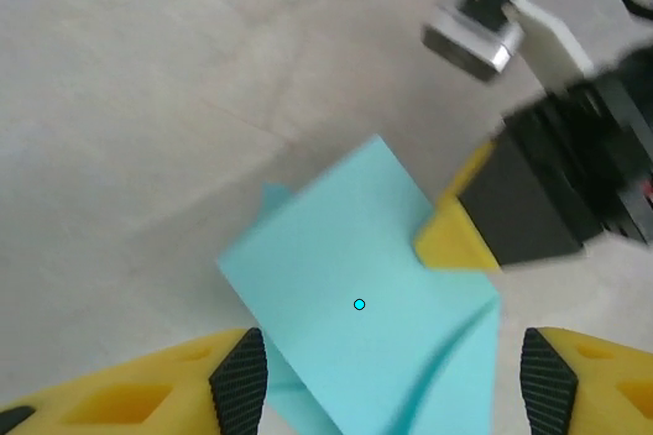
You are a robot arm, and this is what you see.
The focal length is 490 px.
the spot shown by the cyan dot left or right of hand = Left.
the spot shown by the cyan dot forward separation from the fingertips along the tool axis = 4 inches.
